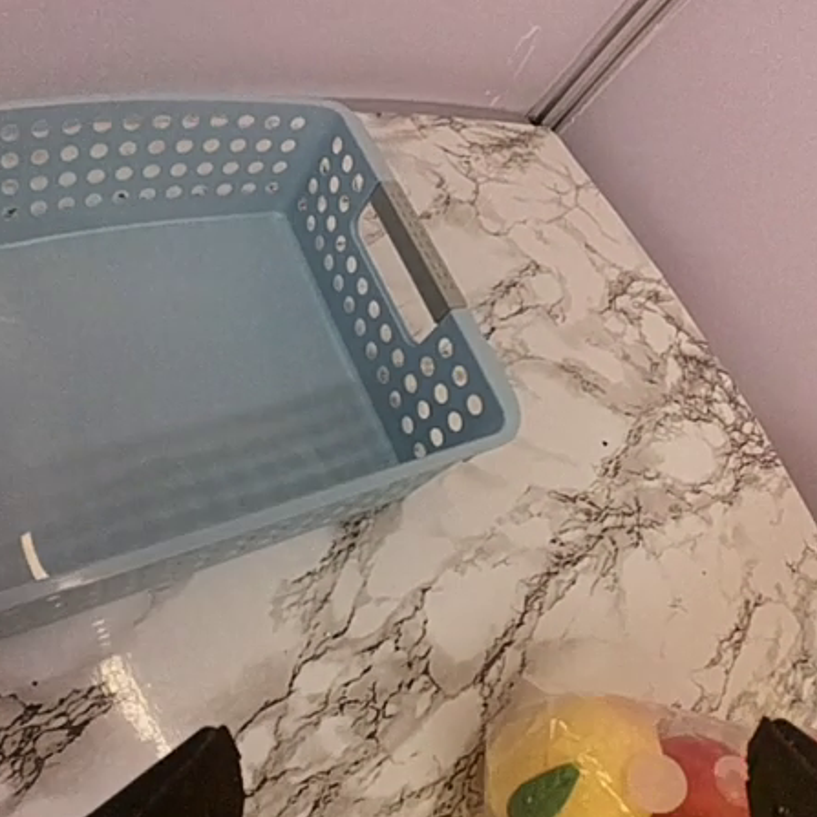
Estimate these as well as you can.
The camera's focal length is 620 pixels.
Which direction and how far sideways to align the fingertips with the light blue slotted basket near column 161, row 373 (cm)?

15.6 cm to the left.

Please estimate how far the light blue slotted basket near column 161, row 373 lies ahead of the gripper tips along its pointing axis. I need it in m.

Approximately 0.191 m.

